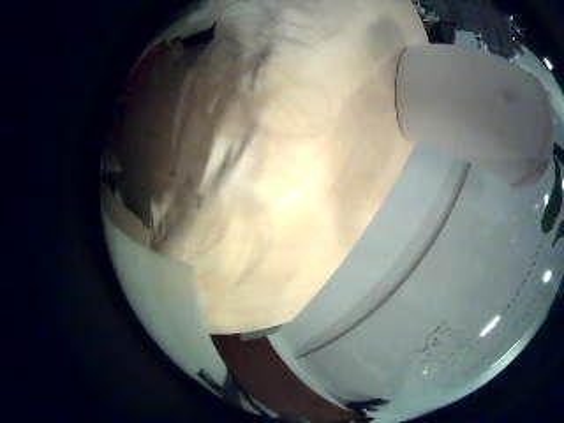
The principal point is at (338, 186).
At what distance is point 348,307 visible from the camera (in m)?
0.602

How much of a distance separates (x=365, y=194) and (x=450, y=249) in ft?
1.957

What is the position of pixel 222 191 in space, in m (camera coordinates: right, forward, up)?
(-0.079, 0.072, -0.003)

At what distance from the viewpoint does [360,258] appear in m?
0.672

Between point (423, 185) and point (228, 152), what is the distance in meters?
0.741

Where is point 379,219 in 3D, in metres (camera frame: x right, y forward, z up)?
(0.223, 0.682, -0.178)

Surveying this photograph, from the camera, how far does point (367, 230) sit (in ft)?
2.292

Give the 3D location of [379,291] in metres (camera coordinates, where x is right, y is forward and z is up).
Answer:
(0.216, 0.556, -0.550)

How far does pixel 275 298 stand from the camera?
0.541 feet

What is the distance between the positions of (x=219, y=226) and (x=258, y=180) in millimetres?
49

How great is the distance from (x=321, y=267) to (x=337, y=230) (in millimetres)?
86

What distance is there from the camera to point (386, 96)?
136 millimetres

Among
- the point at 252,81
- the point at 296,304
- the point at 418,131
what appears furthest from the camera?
the point at 296,304

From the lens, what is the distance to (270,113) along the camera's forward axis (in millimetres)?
74

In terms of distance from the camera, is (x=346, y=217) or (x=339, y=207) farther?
(x=346, y=217)

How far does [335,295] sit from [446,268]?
25.08 inches

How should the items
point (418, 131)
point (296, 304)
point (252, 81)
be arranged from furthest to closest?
point (296, 304) → point (418, 131) → point (252, 81)

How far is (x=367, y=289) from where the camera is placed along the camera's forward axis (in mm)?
591

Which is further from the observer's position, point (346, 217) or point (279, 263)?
point (346, 217)

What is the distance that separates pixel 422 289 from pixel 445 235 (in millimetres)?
282

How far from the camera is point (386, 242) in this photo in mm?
626

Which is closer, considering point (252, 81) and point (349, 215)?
point (252, 81)

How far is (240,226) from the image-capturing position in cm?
9.0
